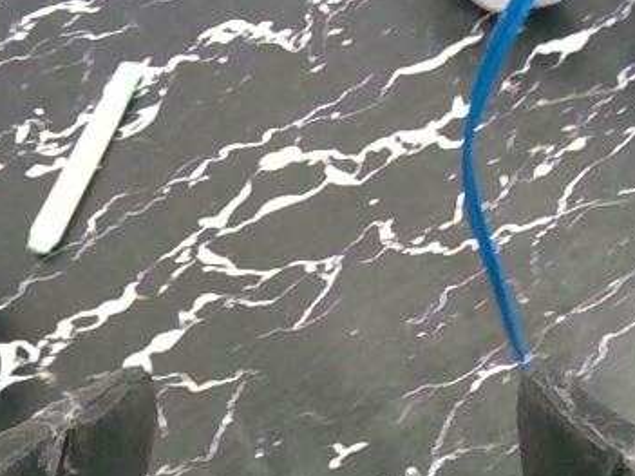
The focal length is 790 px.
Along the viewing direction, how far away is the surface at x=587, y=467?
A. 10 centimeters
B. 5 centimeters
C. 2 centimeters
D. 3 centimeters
A
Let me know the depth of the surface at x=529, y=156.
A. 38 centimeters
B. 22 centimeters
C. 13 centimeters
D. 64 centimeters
A
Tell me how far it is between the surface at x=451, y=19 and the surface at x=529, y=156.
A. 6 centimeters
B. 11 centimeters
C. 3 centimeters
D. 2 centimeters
B
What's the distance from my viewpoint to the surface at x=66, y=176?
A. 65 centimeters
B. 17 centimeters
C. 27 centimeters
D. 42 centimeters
D
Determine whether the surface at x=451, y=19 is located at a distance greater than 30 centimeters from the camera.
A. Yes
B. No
A
